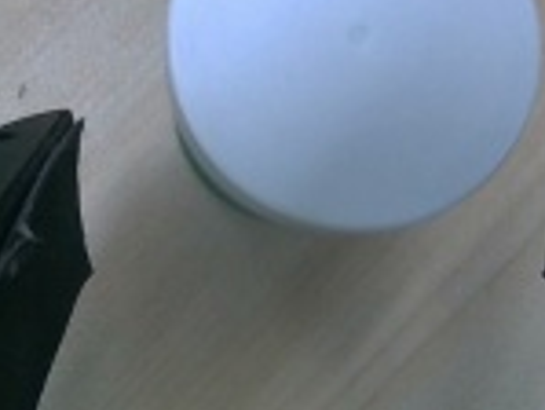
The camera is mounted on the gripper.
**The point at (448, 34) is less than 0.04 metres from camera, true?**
No

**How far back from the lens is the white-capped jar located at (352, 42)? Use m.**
The depth is 0.083 metres.

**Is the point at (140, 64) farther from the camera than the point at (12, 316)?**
Yes

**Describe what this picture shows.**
A close view from above shows a round object with a pale white top on a light wood-grained surface, with a dark, angular object at the left edge.

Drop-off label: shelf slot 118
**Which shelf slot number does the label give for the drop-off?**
Slot 118

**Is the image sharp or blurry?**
The image is rather soft and blurry, with little fine detail.

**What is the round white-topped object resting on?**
It is resting on a light, wood-grained surface.

